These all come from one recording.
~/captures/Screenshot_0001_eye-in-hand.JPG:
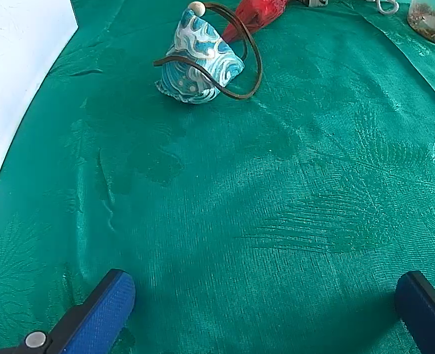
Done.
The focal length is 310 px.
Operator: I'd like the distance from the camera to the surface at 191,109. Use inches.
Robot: 6.8
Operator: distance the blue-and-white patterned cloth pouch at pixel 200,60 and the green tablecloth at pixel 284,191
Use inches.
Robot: 3.1
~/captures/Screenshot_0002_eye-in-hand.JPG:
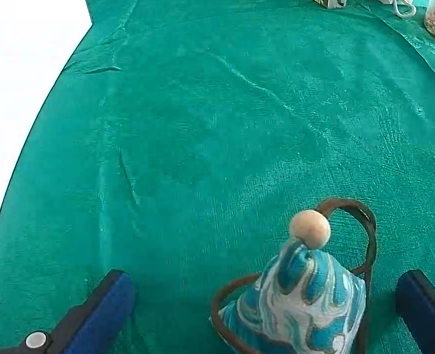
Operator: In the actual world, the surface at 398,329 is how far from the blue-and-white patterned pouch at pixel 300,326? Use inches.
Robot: 2.2
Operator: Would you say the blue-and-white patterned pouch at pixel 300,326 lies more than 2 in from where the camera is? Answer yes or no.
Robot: Yes.
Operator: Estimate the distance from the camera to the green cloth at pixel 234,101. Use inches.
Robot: 6.8
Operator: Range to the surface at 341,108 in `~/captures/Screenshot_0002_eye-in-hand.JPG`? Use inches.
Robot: 6.4
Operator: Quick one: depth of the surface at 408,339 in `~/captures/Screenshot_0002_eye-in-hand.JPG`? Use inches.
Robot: 3.4
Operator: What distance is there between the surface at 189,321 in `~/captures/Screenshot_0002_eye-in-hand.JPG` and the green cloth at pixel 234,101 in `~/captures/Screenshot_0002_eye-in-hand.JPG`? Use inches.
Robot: 4.7
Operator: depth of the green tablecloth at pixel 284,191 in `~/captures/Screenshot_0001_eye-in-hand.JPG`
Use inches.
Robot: 5.2
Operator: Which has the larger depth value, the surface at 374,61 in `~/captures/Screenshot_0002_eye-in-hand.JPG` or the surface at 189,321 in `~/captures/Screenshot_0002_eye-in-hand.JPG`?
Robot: surface at 374,61 in `~/captures/Screenshot_0002_eye-in-hand.JPG`
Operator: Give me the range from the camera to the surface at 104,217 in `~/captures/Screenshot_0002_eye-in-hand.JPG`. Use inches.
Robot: 5.4
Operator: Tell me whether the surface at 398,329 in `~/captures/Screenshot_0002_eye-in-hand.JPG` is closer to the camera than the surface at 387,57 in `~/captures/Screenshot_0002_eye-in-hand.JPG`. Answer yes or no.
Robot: Yes.
